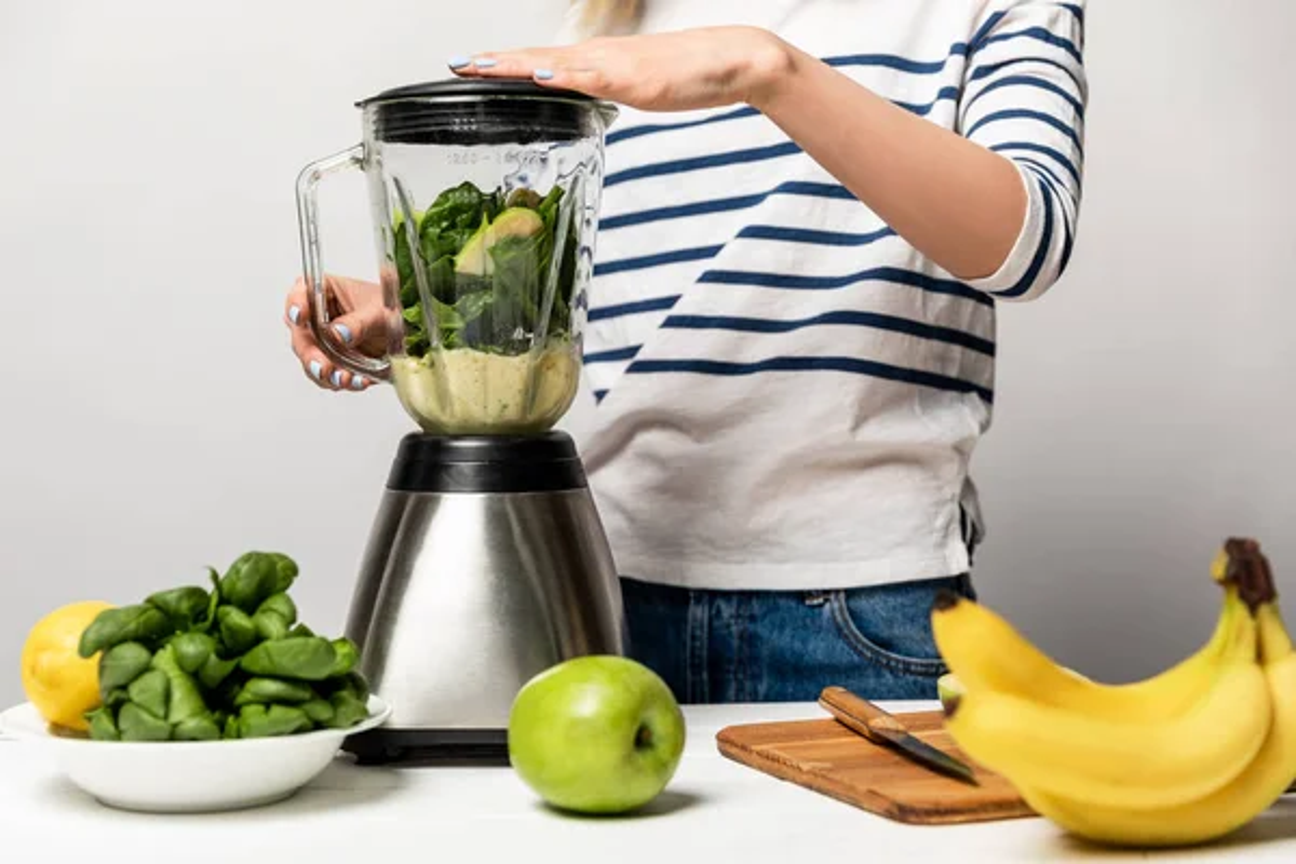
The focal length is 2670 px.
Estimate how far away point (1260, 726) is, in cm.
127.1
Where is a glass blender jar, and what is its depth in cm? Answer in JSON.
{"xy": [471, 247], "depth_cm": 153.7}
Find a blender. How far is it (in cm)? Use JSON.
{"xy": [474, 409], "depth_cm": 154.9}
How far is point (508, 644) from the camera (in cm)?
149.4
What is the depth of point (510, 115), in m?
1.517
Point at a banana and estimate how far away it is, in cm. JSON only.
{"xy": [1128, 744], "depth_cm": 126.0}
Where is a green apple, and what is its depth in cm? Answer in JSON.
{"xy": [597, 735], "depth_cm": 134.8}
